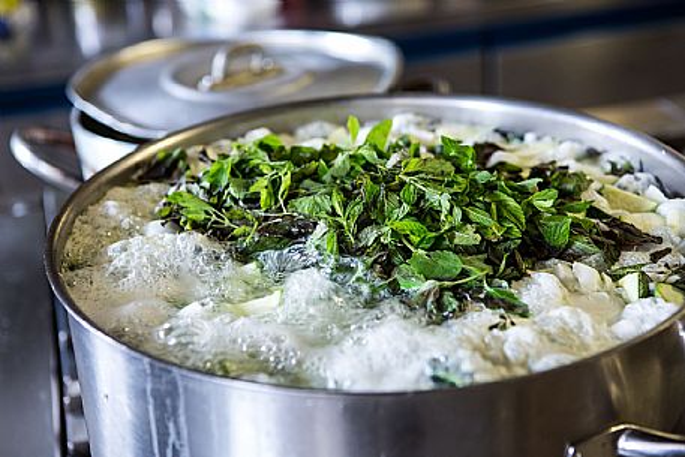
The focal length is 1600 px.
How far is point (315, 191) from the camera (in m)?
1.265
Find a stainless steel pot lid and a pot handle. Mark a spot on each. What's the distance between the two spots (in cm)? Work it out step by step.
Stainless steel pot lid: pixel (227, 75), depth ≈ 165.8 cm
Pot handle: pixel (44, 149), depth ≈ 155.6 cm
Difference across the image ≈ 18.9 cm
Depth difference = 165.8 - 155.6 = 10.2 cm
Distance = √(difference across the image² + depth difference²) = √(18.9² + 10.2²) = 21.5 cm
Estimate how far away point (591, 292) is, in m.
1.171
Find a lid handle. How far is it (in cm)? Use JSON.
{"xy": [239, 68], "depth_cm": 171.6}
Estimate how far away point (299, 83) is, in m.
1.647
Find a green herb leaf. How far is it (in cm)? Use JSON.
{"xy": [436, 264], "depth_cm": 116.2}
